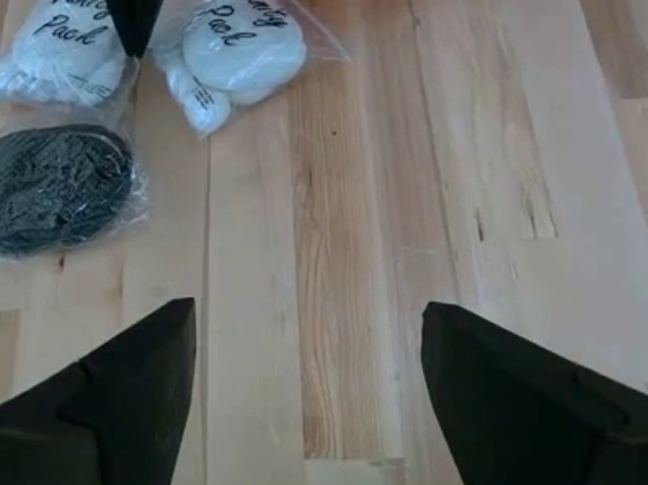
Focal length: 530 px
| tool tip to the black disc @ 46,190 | 211 millimeters |
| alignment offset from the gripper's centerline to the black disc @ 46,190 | 122 millimeters to the left; 23 millimeters down |
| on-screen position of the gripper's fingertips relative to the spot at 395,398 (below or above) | above |
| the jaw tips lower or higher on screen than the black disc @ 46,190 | lower |
